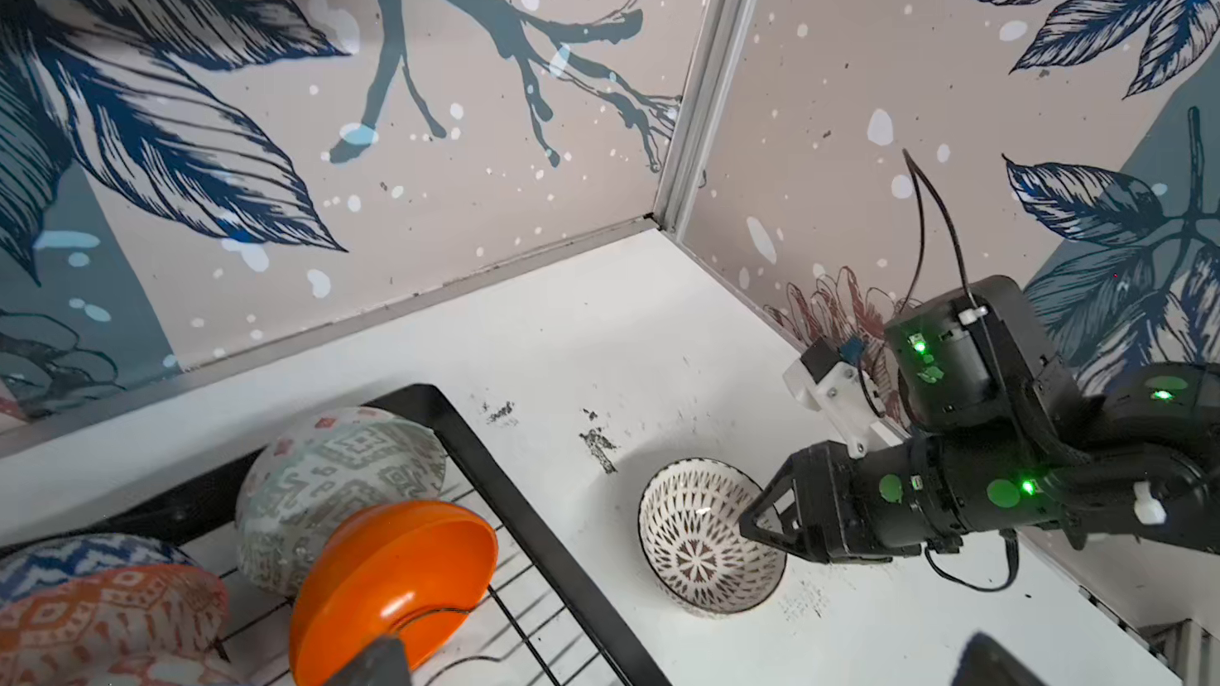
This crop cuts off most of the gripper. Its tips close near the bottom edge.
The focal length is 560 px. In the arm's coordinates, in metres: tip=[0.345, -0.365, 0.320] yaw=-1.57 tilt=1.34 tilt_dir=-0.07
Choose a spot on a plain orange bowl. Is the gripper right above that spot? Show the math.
Plain orange bowl: at (440, 554)
Where the gripper would land: below the image
Offset right in the image: about -0.077 m
Offset up in the image: about 0.142 m
Image right, in the arm's axes = (cos(yaw), sin(yaw)) = (cos(-1.57), sin(-1.57)) = (0.001, -1.000)
Image up, in the arm's axes = (-sin(yaw), cos(yaw)) = (1.000, 0.001)
Move = offset right * image right + offset up * image up = -0.077 * (0.001, -1.000) + 0.142 * (1.000, 0.001) = (0.142, 0.077) m
Goal = tip + move = (0.345, -0.365) + (0.142, 0.077) = (0.487, -0.288) m
Distance to move = sqrt(0.142^2 + 0.077^2) = 0.162 m
Lined up (within 0.02 m)? 0.162 >= 0.02, so no
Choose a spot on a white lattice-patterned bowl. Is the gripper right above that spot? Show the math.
White lattice-patterned bowl: at (721, 572)
Where the gripper would land: below the image
Offset right in the image: about 0.124 m
Offset up in the image: about 0.186 m
Image right, in the arm's axes = (cos(yaw), sin(yaw)) = (cos(-1.57), sin(-1.57)) = (0.001, -1.000)
Image up, in the arm's axes = (-sin(yaw), cos(yaw)) = (1.000, 0.001)
Move = offset right * image right + offset up * image up = 0.124 * (0.001, -1.000) + 0.186 * (1.000, 0.001) = (0.186, -0.124) m
Goal = tip + move = (0.345, -0.365) + (0.186, -0.124) = (0.531, -0.489) m
Distance to move = sqrt(0.186^2 + (-0.124)^2) = 0.224 m
Lined up (within 0.02 m)? 0.224 >= 0.02, so no
